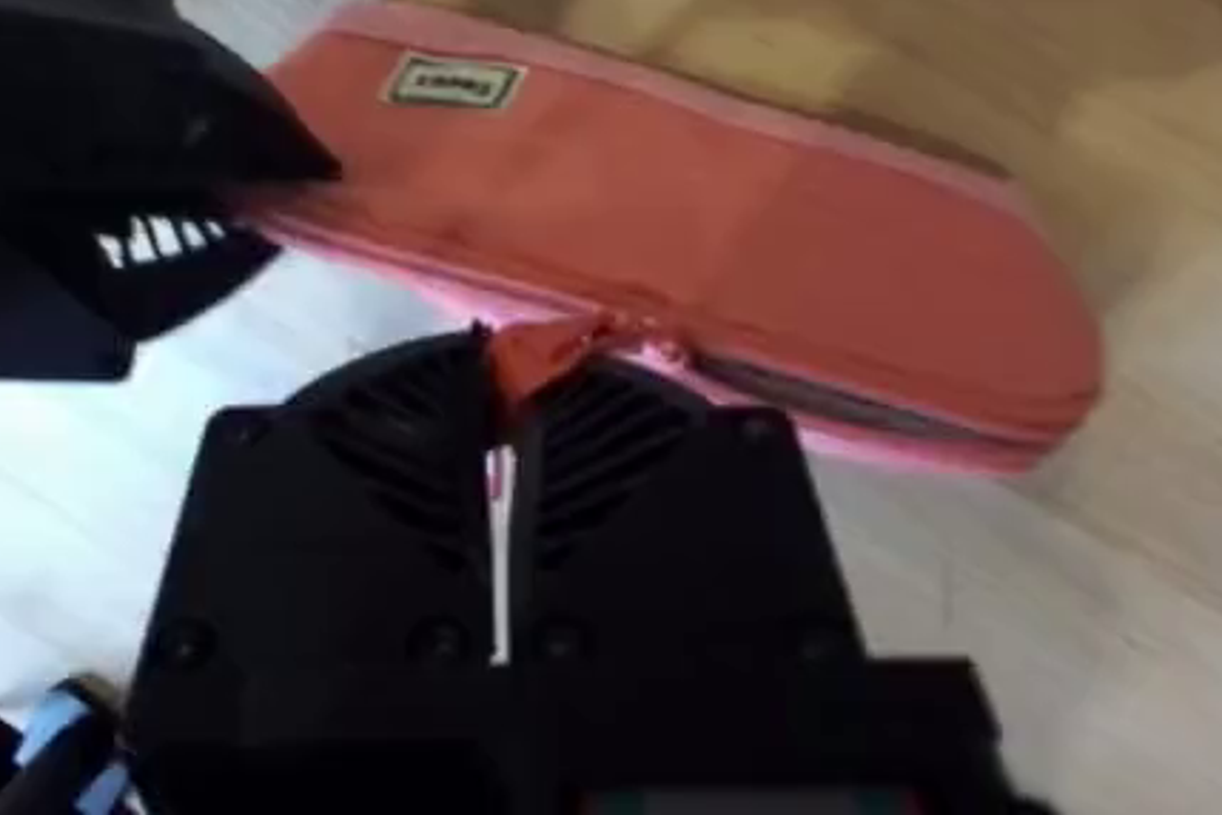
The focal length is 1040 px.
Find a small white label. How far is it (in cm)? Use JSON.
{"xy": [437, 78], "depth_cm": 28.3}
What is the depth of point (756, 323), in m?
0.228
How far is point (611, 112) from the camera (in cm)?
27.3
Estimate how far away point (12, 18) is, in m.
0.190
